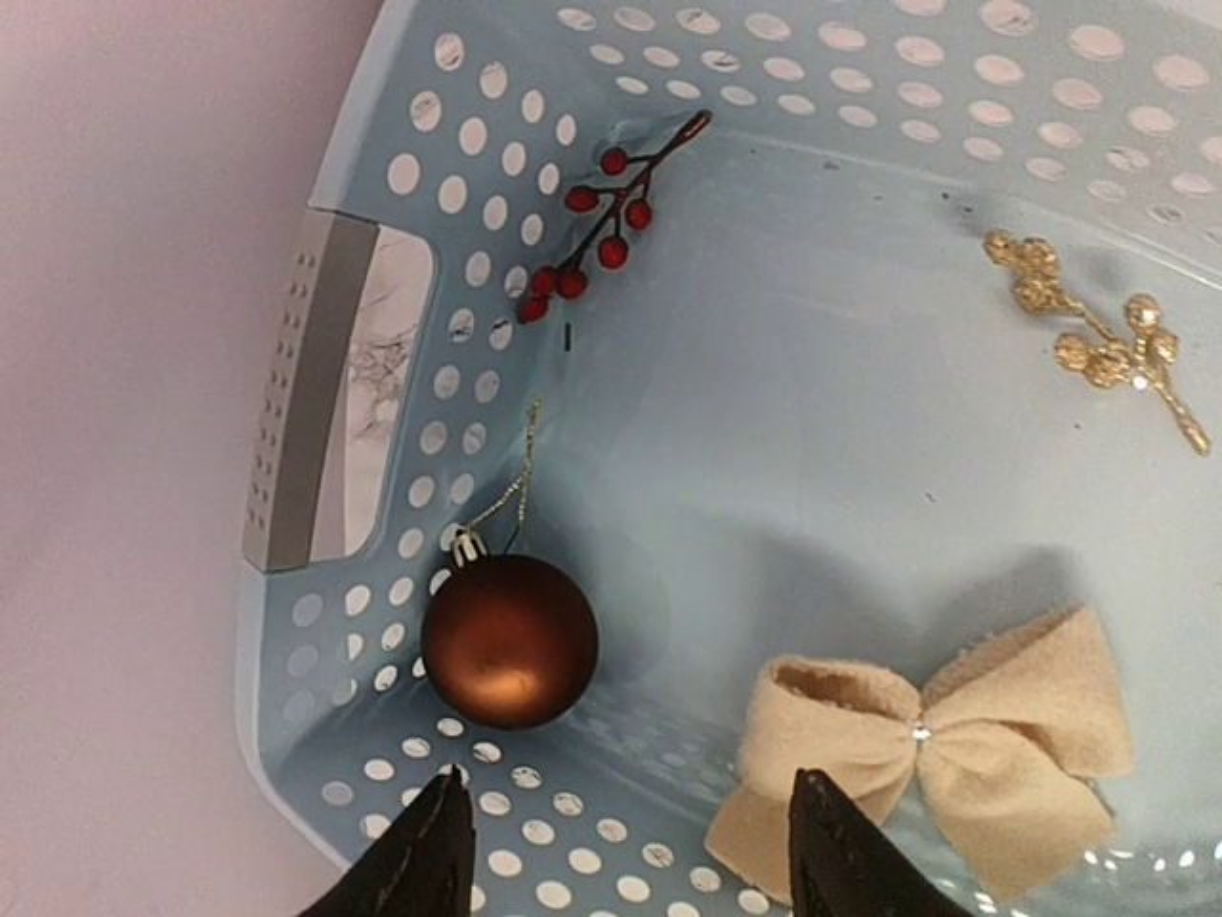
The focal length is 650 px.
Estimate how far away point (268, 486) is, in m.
0.125
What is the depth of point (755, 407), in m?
0.162
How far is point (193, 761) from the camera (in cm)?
20.7
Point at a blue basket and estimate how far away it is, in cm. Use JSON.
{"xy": [816, 447], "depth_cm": 15.6}
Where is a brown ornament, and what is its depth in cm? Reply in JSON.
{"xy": [510, 631], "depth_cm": 15.8}
